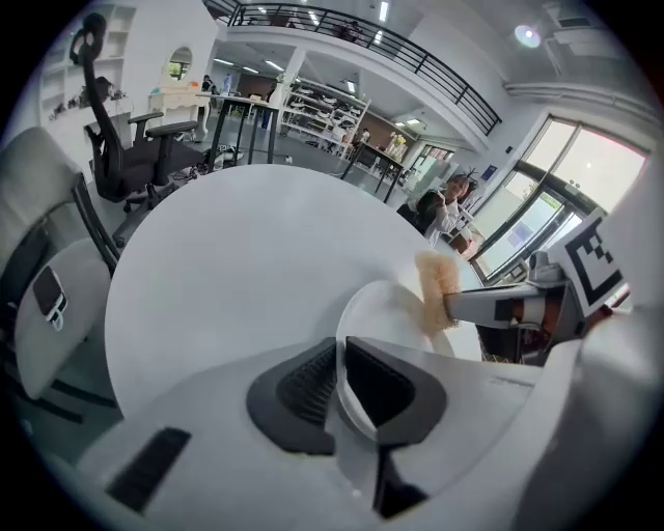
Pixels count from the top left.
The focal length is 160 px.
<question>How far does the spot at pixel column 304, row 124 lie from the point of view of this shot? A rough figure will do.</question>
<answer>About 3001 mm.</answer>
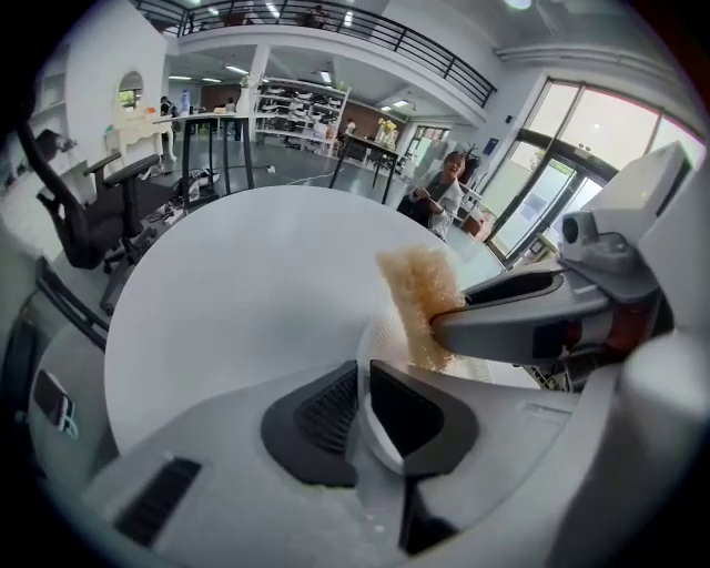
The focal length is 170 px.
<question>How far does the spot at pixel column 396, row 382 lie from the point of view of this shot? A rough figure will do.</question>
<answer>About 79 mm.</answer>
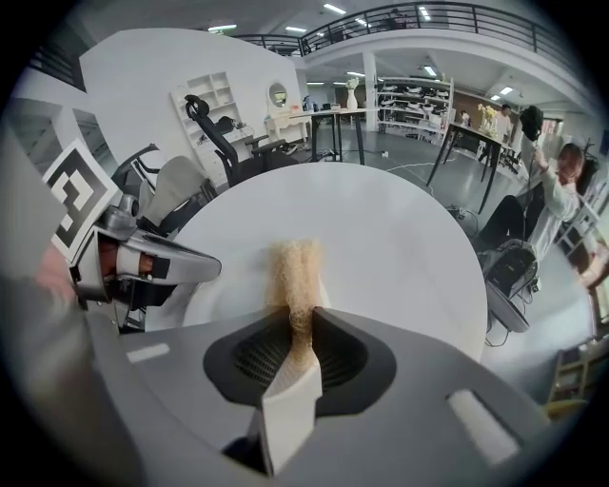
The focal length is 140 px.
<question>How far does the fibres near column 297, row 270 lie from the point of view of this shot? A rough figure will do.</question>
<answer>About 107 mm.</answer>
